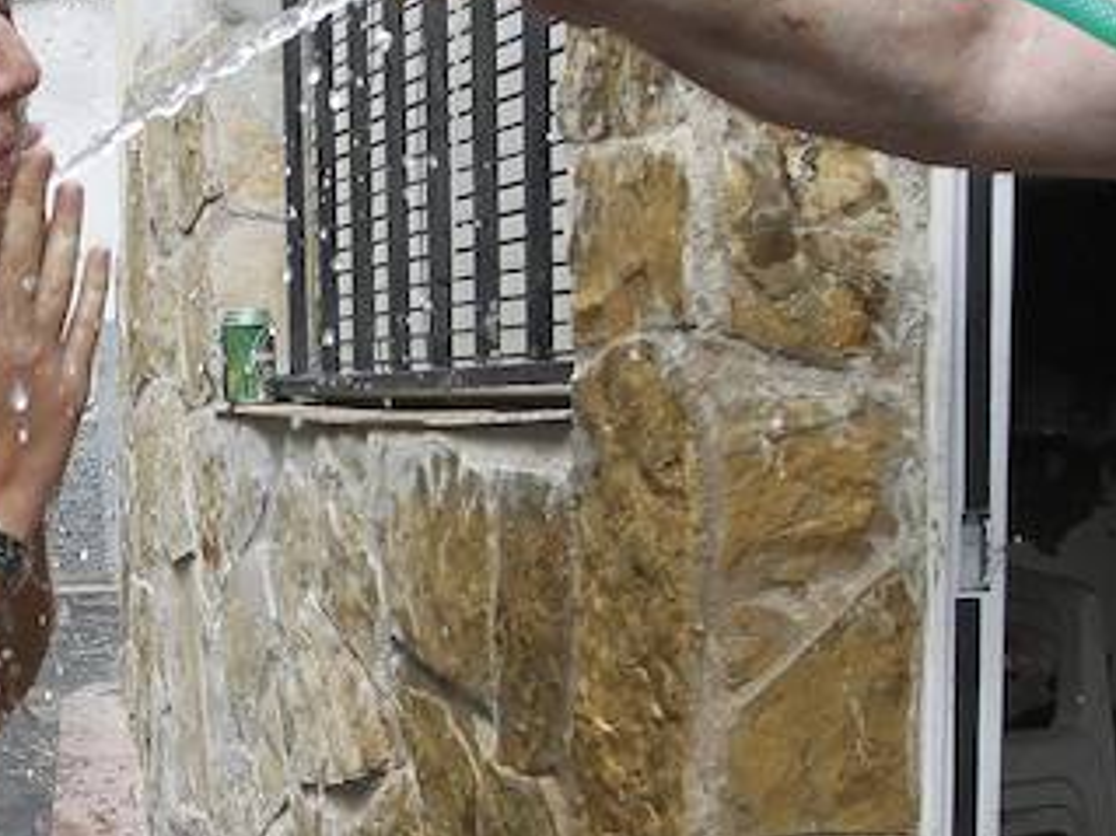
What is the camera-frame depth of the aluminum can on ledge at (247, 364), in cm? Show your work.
Opposite edges: (245, 308), (249, 405)
Actual span across the view ≈ 16.4 cm
Apparent span = √((249 - 245)² + (405 - 308)²) = 97 px
Focal length ≈ 2260 px
Distance from the camera = focal length · actual span / apparent span = 2260 · 16.4 / 97 = 382.1 cm
